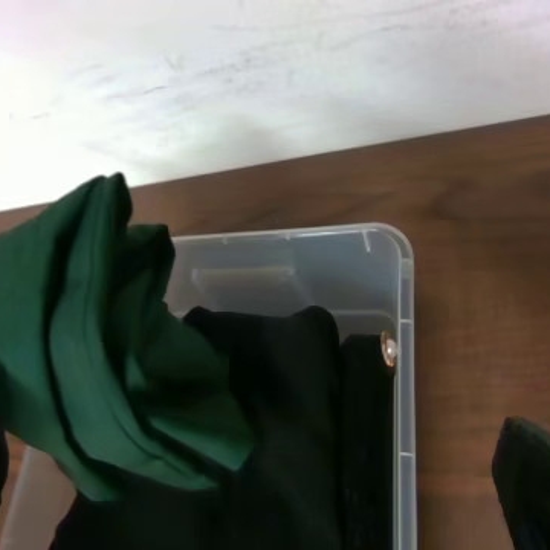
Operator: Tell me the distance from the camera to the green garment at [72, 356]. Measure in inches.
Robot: Approx. 8.7 in.
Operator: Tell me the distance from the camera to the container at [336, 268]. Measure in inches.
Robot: Approx. 15.6 in.
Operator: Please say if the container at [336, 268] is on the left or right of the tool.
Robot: Right.
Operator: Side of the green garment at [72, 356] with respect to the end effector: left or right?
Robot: Left.
